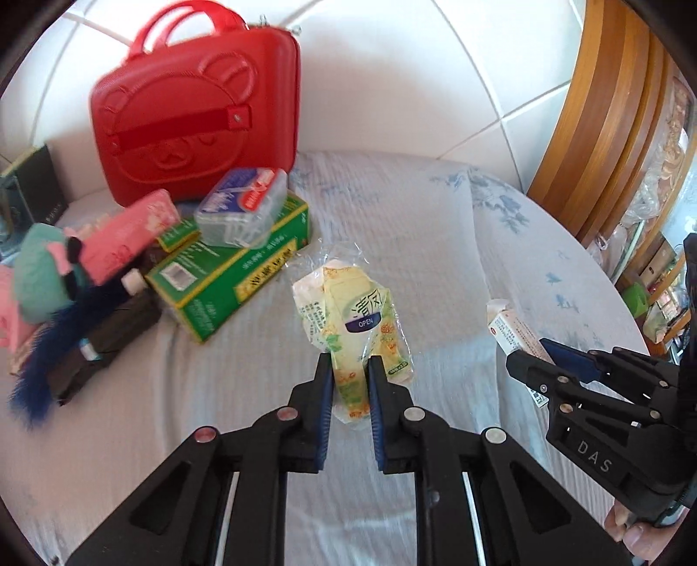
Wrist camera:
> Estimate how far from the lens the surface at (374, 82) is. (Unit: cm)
about 34.4 centimetres
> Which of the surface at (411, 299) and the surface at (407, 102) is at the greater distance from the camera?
the surface at (407, 102)
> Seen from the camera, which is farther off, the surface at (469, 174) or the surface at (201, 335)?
the surface at (469, 174)
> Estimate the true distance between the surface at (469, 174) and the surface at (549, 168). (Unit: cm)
about 22.1 centimetres
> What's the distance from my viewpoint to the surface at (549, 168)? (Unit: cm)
about 42.3 centimetres
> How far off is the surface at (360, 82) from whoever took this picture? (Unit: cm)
about 34.1 centimetres
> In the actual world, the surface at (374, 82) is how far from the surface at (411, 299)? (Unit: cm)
about 37.1 centimetres
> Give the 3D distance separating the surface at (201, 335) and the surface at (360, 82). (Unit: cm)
about 43.2 centimetres
